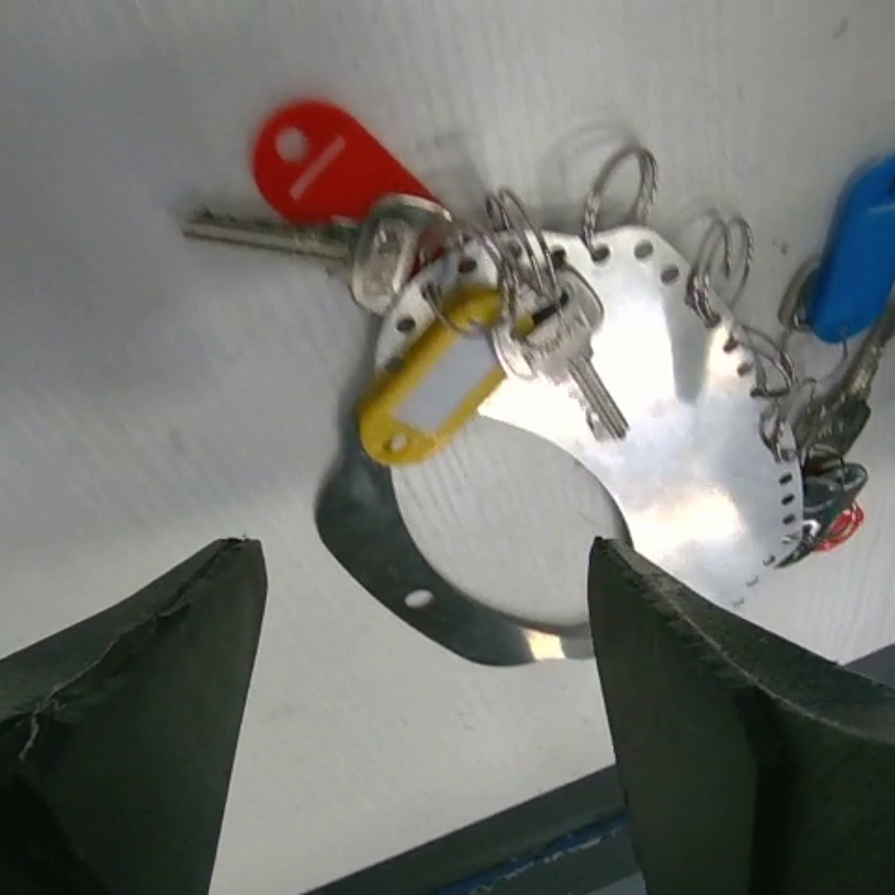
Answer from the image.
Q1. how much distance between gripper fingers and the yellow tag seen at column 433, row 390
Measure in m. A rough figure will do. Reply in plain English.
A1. Distance from the claw tips to the yellow tag seen at column 433, row 390 is estimated at 0.05 metres.

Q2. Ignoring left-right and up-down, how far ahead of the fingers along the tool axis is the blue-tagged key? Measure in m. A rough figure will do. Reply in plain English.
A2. Along the tool axis, the blue-tagged key sits beyond the tool tip by 0.08 metres.

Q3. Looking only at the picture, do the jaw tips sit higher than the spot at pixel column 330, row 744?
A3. Yes.

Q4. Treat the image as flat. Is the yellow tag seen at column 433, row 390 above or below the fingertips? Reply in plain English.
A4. The yellow tag seen at column 433, row 390 appears above the fingertips in the image.

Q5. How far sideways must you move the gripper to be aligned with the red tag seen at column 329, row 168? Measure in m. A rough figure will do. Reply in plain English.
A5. I need to move sideways to line up with the red tag seen at column 329, row 168, and the move is 0.02 metres to the left.

